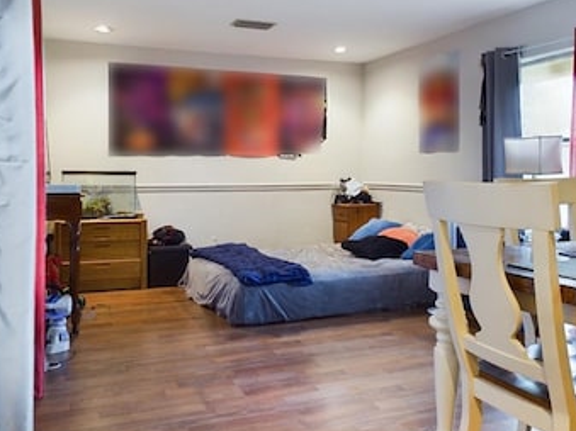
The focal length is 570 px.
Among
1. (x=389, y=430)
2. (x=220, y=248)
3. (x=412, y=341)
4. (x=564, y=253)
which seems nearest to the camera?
(x=564, y=253)

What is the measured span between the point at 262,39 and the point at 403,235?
2193 millimetres

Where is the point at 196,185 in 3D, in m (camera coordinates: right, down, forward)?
(-0.93, -0.31, 5.81)

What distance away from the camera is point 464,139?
4944 mm

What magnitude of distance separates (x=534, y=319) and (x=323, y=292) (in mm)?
1862

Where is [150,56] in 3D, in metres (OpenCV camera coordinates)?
(-1.35, -1.56, 5.53)

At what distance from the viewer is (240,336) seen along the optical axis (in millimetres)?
3596

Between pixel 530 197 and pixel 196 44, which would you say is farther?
pixel 196 44

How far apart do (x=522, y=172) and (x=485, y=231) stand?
8.69ft

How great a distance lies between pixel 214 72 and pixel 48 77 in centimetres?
157

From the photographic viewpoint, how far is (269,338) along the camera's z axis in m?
3.57

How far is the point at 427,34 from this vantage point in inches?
200

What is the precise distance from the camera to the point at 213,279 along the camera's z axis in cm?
425

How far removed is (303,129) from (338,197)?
843 millimetres

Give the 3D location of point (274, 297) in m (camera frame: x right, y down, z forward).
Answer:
(-0.09, 0.54, 3.84)

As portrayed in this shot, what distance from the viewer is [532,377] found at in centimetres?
146

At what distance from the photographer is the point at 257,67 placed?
590 centimetres

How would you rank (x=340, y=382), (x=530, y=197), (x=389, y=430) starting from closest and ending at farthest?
1. (x=530, y=197)
2. (x=389, y=430)
3. (x=340, y=382)

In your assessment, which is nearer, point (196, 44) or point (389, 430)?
point (389, 430)

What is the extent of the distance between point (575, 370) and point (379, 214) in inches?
181

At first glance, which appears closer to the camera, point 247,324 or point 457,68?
point 247,324

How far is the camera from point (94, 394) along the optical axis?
2.68 metres

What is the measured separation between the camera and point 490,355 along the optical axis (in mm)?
1588
